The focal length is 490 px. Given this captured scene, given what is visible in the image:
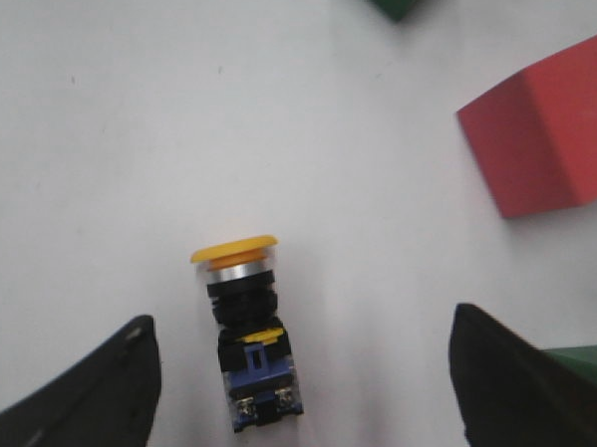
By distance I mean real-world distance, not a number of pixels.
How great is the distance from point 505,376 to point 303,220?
153mm

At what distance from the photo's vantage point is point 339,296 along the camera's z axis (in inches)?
9.30

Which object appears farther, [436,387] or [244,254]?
[436,387]

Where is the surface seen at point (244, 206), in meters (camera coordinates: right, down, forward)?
(-0.025, -0.008, 0.232)

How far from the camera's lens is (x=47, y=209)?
0.218m

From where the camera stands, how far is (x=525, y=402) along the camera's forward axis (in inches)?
3.24

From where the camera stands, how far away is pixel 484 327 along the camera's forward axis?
0.101m

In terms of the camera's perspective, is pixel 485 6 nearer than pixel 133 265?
No

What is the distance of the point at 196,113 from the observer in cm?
23.0

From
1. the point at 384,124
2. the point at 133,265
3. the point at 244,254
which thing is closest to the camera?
the point at 244,254

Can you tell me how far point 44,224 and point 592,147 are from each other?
230 mm

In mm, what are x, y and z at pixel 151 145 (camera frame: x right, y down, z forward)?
(-67, -36, 226)

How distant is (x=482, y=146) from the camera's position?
0.241m

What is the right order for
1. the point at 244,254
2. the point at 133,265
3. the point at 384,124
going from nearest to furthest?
the point at 244,254 < the point at 133,265 < the point at 384,124

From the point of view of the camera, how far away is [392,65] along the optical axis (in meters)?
0.246

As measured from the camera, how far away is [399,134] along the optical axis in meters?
0.245

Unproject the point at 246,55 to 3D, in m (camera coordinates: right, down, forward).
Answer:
(-0.025, -0.081, 0.235)

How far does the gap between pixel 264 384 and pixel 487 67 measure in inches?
7.51

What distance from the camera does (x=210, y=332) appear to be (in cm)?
22.7

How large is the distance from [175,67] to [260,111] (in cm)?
4.4

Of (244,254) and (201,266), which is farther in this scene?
(201,266)

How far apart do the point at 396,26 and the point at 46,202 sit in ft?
0.609

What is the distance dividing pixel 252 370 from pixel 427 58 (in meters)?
0.173
